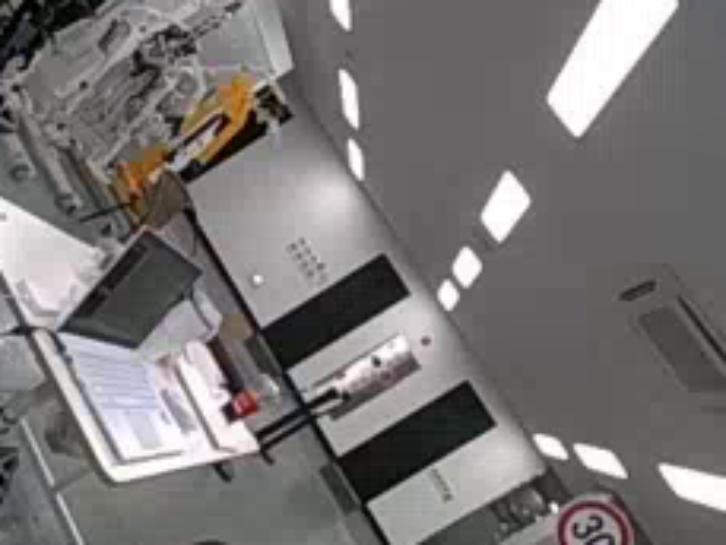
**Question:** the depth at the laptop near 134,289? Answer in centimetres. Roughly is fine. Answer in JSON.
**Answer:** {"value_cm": 121}

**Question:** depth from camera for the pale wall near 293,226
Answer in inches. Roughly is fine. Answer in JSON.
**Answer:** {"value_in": 369}

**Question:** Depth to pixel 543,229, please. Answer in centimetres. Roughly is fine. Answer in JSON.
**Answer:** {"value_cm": 507}

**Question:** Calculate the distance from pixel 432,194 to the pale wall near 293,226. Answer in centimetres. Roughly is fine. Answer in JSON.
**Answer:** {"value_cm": 275}

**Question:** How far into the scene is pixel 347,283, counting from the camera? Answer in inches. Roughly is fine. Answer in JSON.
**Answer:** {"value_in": 374}

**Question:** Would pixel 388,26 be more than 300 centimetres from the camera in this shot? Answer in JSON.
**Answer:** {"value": true}

